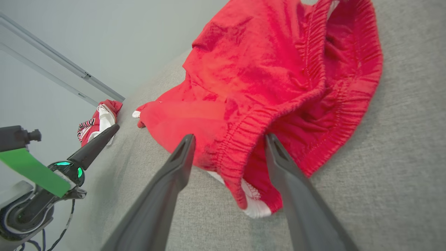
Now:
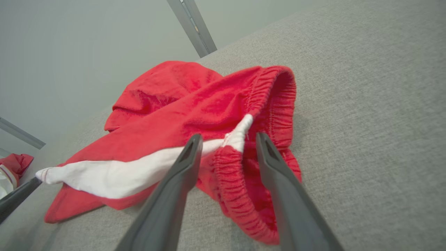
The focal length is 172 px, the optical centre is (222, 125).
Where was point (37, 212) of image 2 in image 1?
[137, 136]
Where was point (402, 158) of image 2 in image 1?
out of view
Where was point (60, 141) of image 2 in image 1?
[143, 87]
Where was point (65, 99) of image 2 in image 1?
[138, 58]
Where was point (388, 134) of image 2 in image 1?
out of view
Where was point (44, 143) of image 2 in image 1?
[124, 98]
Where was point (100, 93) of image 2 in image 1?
[166, 50]
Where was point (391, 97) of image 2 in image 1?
out of view
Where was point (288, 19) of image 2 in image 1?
out of view
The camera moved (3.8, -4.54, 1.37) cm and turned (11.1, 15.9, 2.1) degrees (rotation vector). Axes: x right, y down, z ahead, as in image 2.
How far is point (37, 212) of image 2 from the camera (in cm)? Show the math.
Same point in image 1: (137, 136)
Lens distortion: too large to triangulate
Depth by eye: about 23.7 cm
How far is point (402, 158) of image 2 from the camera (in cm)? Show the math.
Same point in image 1: out of view, so can't triangulate
Depth by eye: about 10.2 cm
